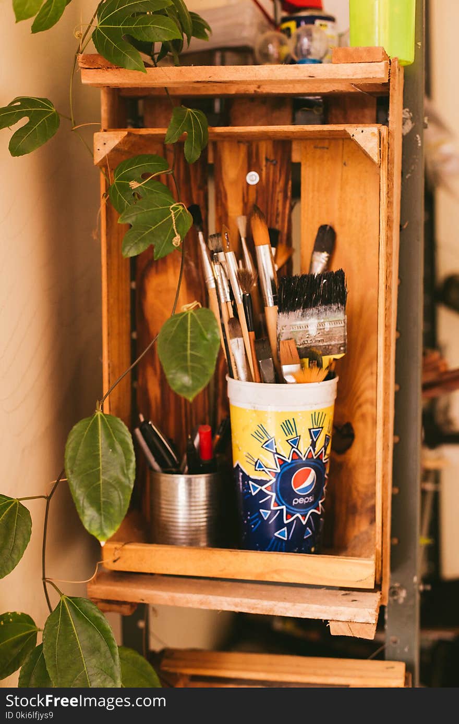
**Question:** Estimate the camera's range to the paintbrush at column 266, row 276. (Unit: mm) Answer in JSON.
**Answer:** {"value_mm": 1037}

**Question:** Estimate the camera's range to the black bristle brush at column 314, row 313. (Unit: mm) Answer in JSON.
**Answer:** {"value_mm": 989}

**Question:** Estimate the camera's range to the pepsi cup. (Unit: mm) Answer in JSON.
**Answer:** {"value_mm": 990}

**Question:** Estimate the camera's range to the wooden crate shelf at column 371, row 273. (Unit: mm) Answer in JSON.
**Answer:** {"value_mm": 1088}

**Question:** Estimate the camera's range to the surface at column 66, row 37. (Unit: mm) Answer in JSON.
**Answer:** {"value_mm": 1065}

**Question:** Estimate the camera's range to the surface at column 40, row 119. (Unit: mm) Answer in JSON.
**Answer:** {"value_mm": 943}

